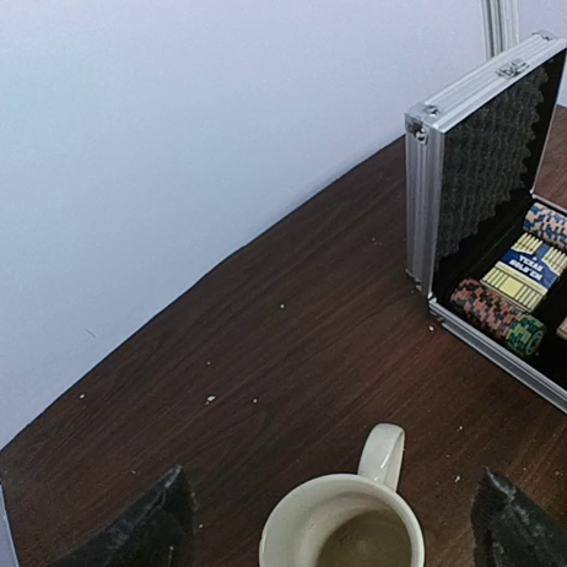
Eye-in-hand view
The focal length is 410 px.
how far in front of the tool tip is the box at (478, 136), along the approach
10.5 inches.

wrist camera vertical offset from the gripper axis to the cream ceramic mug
Down 6.1 inches.

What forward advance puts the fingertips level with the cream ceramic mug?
3.4 inches.

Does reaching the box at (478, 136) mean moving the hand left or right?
Right.

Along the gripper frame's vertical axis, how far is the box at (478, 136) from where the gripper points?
Up 2.8 inches.

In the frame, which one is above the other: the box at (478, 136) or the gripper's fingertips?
The box at (478, 136).

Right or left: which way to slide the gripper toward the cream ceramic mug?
Left.

